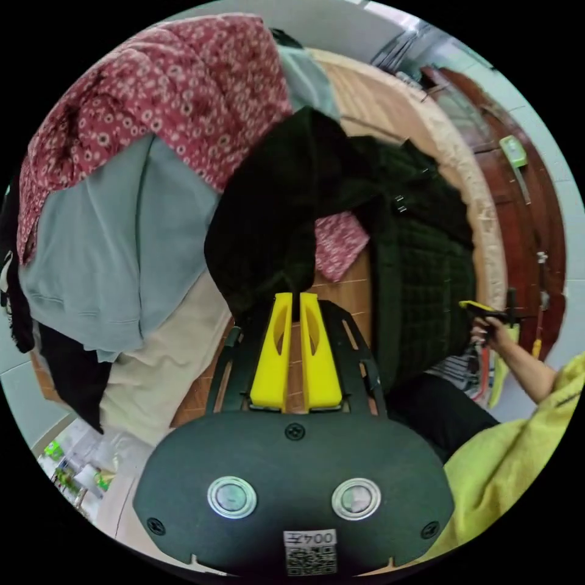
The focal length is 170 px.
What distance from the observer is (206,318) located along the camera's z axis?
22.4 cm

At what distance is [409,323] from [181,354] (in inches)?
16.90

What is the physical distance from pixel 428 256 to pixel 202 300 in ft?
1.553

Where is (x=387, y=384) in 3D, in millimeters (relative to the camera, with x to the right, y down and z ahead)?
(189, 179, 297)

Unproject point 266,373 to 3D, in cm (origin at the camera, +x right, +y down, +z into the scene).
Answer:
(-1.3, 3.3, 7.0)

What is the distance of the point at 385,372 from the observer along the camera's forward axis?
0.297m

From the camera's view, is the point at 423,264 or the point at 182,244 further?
the point at 423,264

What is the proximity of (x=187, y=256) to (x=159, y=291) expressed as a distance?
0.195ft

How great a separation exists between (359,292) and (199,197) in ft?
0.944

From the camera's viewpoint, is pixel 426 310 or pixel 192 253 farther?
pixel 426 310

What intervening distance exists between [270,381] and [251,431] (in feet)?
0.077

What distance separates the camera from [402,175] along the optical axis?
1.009 ft

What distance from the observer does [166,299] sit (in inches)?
7.50

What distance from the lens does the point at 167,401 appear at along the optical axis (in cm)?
19.7

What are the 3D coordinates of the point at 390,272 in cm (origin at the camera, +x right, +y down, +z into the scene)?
(18.5, -4.9, 30.2)

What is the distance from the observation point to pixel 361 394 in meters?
0.062

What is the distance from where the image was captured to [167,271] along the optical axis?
7.06 inches

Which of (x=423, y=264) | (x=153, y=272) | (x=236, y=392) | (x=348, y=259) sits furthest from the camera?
(x=423, y=264)

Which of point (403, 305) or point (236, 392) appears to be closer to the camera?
point (236, 392)

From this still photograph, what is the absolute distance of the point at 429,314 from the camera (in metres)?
0.340

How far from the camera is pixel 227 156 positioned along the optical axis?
130 millimetres

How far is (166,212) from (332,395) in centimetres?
23.4

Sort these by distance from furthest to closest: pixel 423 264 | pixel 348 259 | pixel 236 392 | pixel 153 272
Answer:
pixel 423 264 → pixel 348 259 → pixel 153 272 → pixel 236 392
